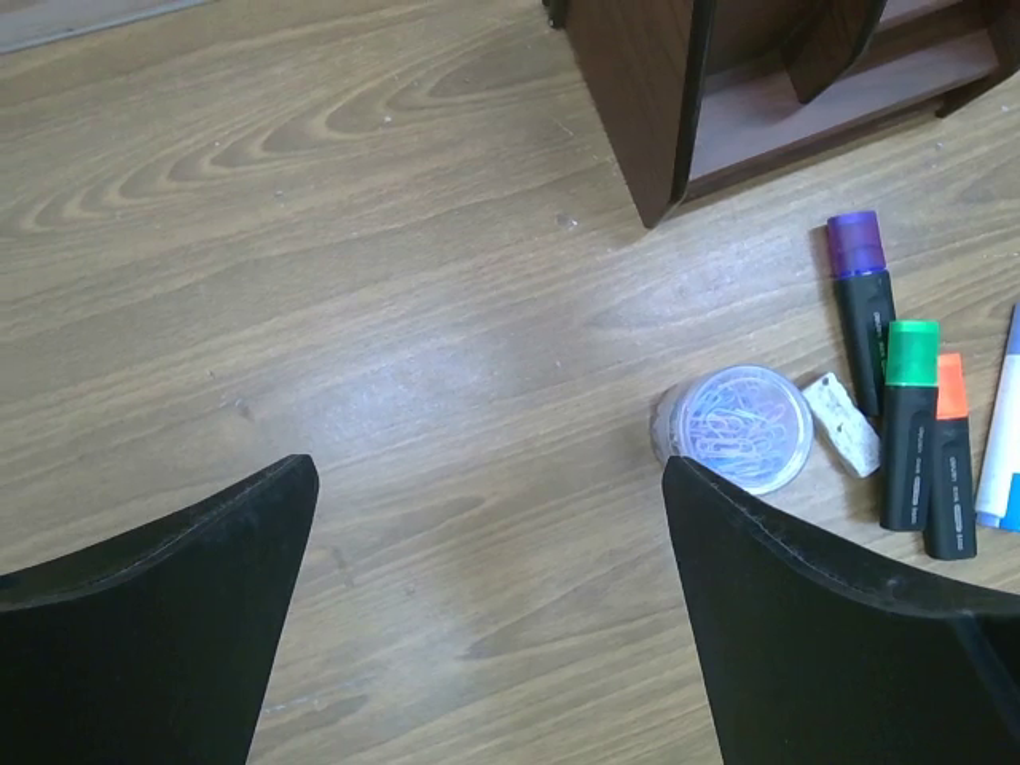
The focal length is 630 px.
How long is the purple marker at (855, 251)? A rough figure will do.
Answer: 97 mm
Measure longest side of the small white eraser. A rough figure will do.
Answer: 54 mm
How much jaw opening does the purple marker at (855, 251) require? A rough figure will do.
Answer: 26 mm
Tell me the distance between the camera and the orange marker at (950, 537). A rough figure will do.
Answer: 315 mm
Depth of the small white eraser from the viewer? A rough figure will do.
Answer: 318 mm
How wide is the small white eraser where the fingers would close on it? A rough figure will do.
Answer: 23 mm
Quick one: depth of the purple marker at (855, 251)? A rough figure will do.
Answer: 319 mm
